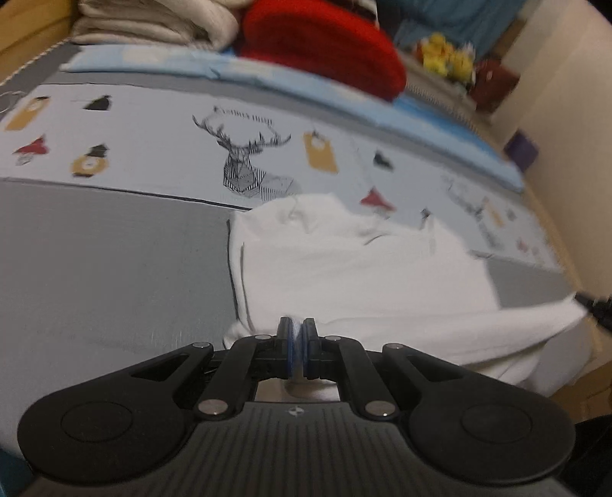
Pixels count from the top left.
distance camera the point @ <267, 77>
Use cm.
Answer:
64.0
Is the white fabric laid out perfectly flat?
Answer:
No, it is partly folded and rumpled, with one part pulled out to the right.
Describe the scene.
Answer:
A black gripper is over a grey surface where a white piece of clothing is spread out, with part of it being pulled to the right. Behind it runs a white printed strip with dark and colourful motifs. Further back are a rounded red item, beige fabric and some blurry clutter.
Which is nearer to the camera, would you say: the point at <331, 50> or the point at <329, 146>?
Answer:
point at <329, 146>
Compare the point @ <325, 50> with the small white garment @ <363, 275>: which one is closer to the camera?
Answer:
small white garment
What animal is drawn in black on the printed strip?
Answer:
A deer with large antlers
